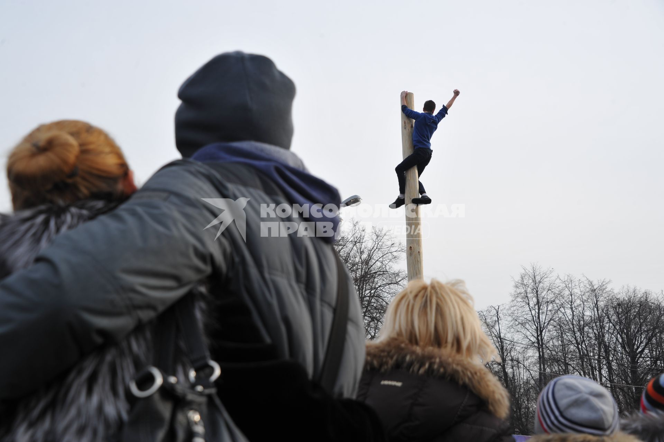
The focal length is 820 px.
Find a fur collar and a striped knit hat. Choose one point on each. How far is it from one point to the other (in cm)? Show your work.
Fur collar: pixel (439, 369), depth ≈ 204.5 cm
Striped knit hat: pixel (575, 408), depth ≈ 206.1 cm
Offset in the image plane ≈ 36.1 cm
Depth offset = 206.1 − 204.5 = 1.6 cm
Straight-line distance = √(offset in the image plane² + depth offset²) = √(36.1² + 1.6²) = 36.1 cm
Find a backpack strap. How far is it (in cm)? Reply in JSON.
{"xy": [337, 332], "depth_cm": 147.0}
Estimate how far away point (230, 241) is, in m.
1.336
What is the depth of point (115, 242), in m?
1.196
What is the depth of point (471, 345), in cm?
214.1
